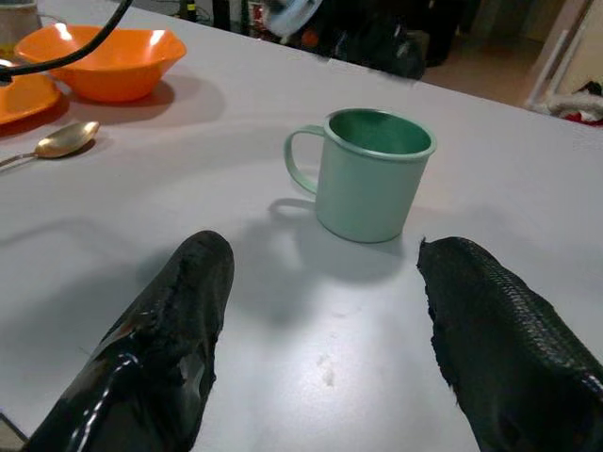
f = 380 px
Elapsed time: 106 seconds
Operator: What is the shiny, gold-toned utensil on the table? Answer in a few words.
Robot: A metal spoon
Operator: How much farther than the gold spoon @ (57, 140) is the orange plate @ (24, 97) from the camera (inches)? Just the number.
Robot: 2.3
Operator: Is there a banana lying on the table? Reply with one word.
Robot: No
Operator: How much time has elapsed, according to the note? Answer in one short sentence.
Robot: The elapsed time is 106 seconds.
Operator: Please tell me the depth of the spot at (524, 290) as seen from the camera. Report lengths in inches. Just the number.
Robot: 2.6
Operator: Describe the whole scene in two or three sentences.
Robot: A pale green mug stands on a white table, between two dark gripper fingers in the foreground. Orange dishes and a metal spoon sit toward the left side of the table. Part of a room with a brownish floor is visible in the background.
